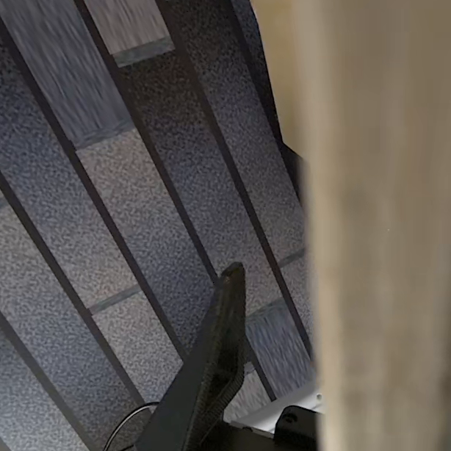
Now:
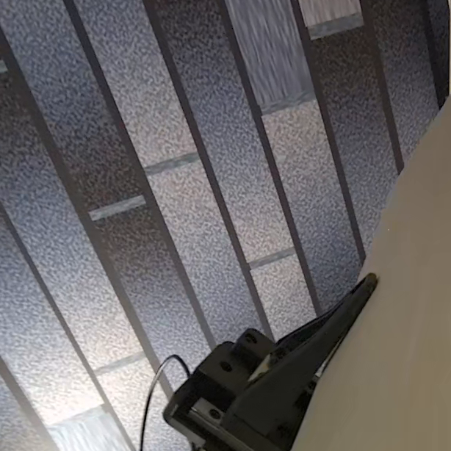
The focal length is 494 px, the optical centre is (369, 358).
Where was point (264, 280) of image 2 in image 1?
[109, 323]
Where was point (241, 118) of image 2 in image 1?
[51, 156]
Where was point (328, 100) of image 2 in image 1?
[150, 128]
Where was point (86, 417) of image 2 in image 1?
out of view
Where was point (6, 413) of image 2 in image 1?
out of view
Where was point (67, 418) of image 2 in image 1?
out of view
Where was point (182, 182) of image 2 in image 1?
out of view
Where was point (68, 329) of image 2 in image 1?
out of view
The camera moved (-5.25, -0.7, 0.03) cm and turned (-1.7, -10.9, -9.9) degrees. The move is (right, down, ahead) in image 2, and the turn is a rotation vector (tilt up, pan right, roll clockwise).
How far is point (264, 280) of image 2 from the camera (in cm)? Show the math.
Same point in image 1: (109, 323)
Lens distortion: small, but non-square pixels can throw off triangulation
Depth ≈ 73.9 cm
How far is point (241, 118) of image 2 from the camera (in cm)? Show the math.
Same point in image 1: (51, 156)
Lens distortion: small, but non-square pixels can throw off triangulation
Depth ≈ 66.3 cm
